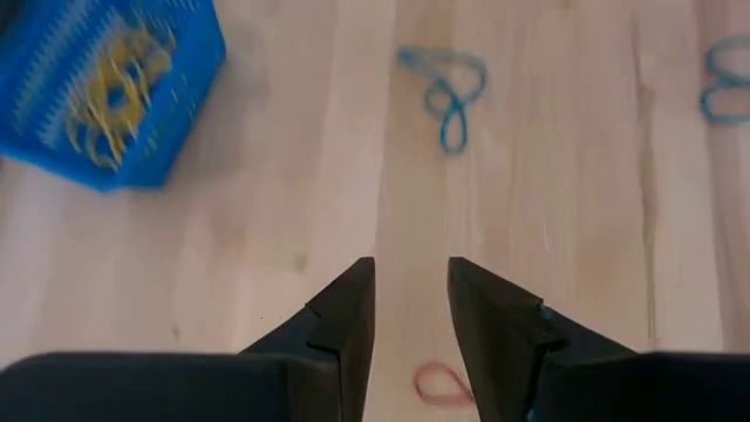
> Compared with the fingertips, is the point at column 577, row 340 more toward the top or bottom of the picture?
bottom
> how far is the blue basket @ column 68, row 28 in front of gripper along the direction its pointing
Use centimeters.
20.3
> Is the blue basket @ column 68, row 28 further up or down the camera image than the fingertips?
up
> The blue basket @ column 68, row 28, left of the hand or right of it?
left
